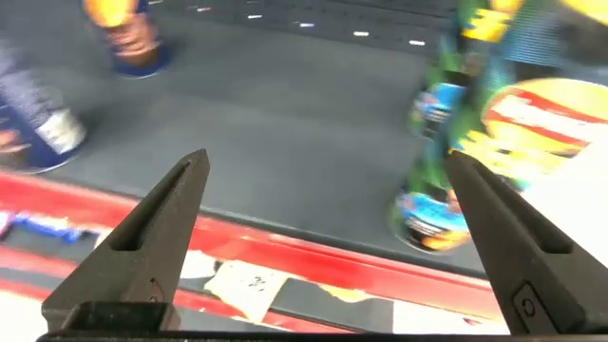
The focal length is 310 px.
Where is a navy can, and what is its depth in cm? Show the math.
Position in the image: (121, 17)
Edge pixels: (108, 42), (151, 20)
Span in the image = sqrt((151 - 108)**2 + (42 - 20)**2) = 48 px
Real span ~ 4.9 cm
Distance = focal length * real span / span in the image = 310 * 4.9 / 48 = 31.6 cm
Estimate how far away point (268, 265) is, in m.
0.261
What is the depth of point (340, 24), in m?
0.405
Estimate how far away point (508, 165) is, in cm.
14.9
